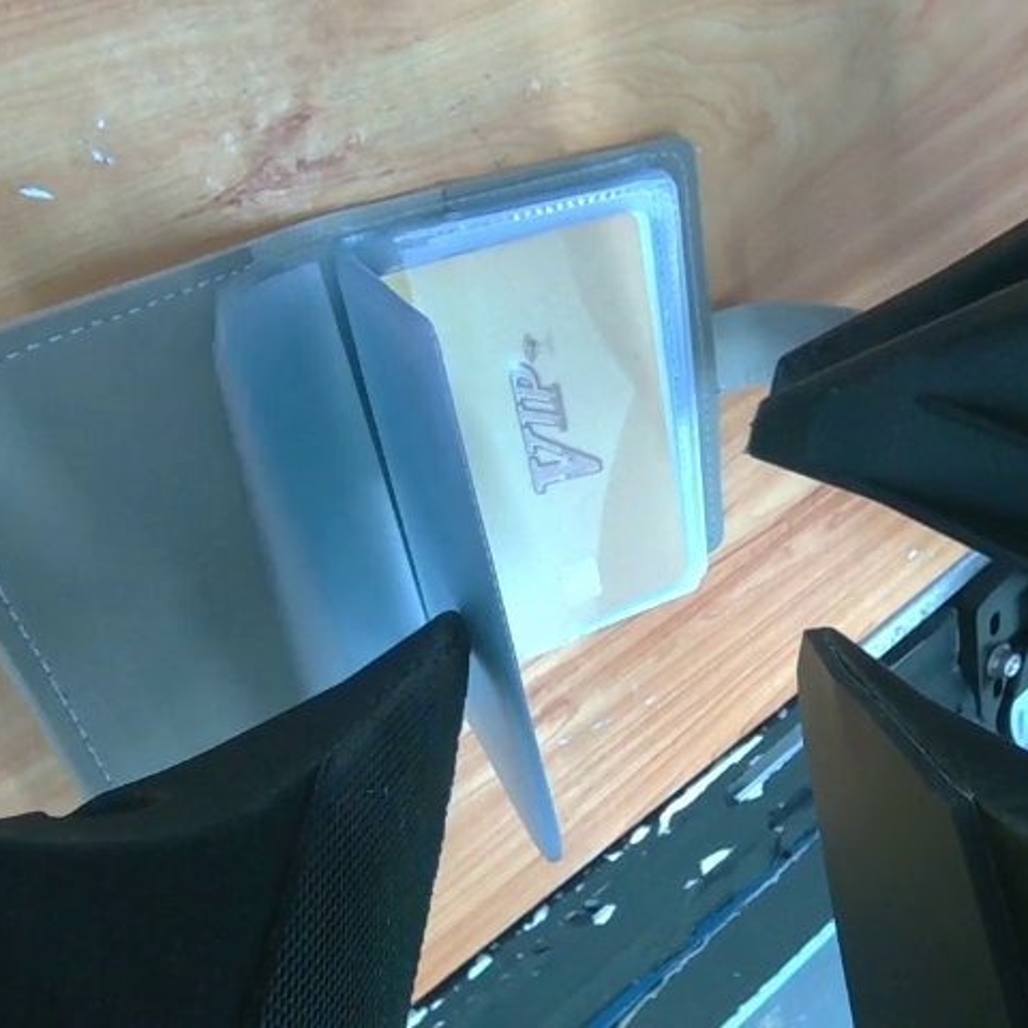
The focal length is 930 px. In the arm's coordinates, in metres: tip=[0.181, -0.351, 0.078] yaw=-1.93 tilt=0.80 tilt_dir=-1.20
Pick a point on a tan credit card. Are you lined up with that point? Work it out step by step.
Tan credit card: at (538, 305)
Where the gripper would land if it went straight down: (484, 539)
Gap right in the image ~ 0.013 m
Gap up in the image ~ 0.045 m
Image right, in the arm's axes = (cos(yaw), sin(yaw)) = (cos(-1.93), sin(-1.93)) = (-0.352, -0.936)
Image up, in the arm's axes = (-sin(yaw), cos(yaw)) = (0.936, -0.352)
Move = gap right * image right + gap up * image up = 0.013 * (-0.352, -0.936) + 0.045 * (0.936, -0.352) = (0.038, -0.028) m
Target = tip + move = (0.181, -0.351) + (0.038, -0.028) = (0.219, -0.379) m
Length of the move = sqrt(0.038**2 + (-0.028)**2) = 0.047 m
Lined up (within 0.02 m)? 0.047 >= 0.02, so no
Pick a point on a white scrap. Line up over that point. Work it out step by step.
White scrap: at (682, 802)
Where the gripper would land if it went straight down: (484, 539)
Gap right in the image ~ 0.074 m
Gap up in the image ~ -0.114 m
Image right, in the arm's axes = (cos(yaw), sin(yaw)) = (cos(-1.93), sin(-1.93)) = (-0.352, -0.936)
Image up, in the arm's axes = (-sin(yaw), cos(yaw)) = (0.936, -0.352)
Move = gap right * image right + gap up * image up = 0.074 * (-0.352, -0.936) + (-0.114) * (0.936, -0.352) = (-0.133, -0.029) m
Target = tip + move = (0.181, -0.351) + (-0.133, -0.029) = (0.048, -0.380) m
Length of the move = sqrt((-0.133)**2 + (-0.029)**2) = 0.136 m
Already lined up (within 0.02 m)? 0.136 >= 0.02, so no
